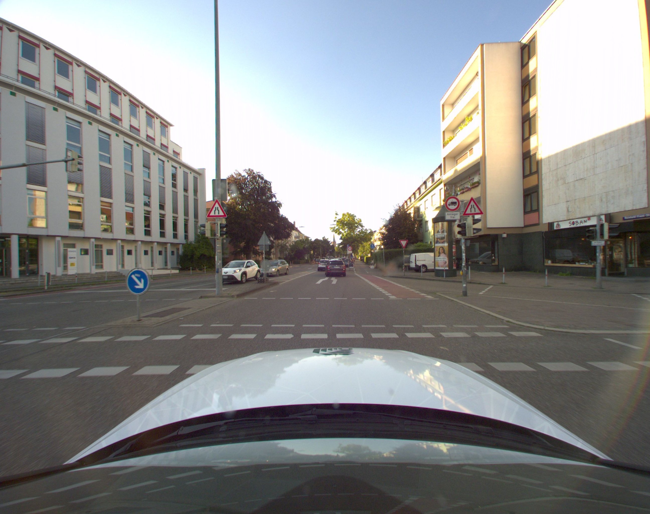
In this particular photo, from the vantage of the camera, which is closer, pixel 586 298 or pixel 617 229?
pixel 586 298

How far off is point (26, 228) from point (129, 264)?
31.4 ft

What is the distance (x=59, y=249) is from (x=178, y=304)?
2362cm

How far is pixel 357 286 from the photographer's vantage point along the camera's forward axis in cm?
1379

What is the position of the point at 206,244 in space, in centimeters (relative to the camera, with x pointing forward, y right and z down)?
(3343, -1686, -150)

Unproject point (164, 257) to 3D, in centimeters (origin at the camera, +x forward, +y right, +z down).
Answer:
(3490, -2371, 31)

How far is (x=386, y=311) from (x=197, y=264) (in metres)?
35.1

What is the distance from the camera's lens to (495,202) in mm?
19082

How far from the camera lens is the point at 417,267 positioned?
2273cm

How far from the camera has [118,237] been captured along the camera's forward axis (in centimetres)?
2650

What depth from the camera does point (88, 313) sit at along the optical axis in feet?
24.5

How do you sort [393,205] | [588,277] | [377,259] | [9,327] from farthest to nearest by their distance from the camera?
[393,205] > [377,259] > [588,277] > [9,327]

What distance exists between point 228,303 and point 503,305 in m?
9.17

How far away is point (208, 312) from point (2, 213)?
26.1 metres

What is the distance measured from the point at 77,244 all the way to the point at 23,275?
441 centimetres

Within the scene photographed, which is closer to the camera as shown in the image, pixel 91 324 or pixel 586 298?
pixel 91 324

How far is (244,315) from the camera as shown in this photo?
665 cm

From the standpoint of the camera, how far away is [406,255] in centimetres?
2651

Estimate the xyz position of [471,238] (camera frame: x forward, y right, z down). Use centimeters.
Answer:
(2166, 1263, -152)

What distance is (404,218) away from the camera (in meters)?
36.5

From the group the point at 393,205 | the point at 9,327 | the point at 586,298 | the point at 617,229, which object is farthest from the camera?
the point at 393,205

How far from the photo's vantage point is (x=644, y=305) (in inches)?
302

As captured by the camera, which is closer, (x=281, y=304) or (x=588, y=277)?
(x=281, y=304)
